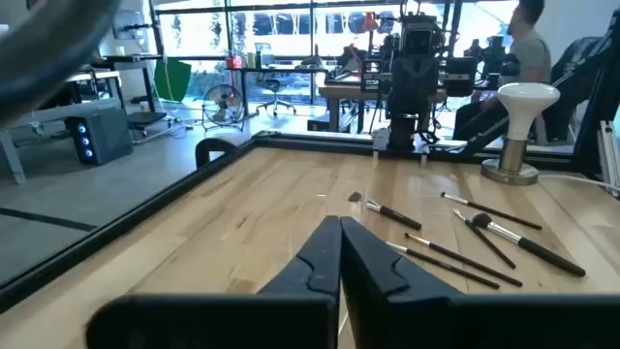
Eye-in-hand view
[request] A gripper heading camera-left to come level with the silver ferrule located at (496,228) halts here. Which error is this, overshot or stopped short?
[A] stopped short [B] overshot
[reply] B
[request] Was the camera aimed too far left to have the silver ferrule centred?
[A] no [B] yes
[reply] B
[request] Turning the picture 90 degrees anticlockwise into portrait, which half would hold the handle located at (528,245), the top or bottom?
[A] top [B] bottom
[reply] A
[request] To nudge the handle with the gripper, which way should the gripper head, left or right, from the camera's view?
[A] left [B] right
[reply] B
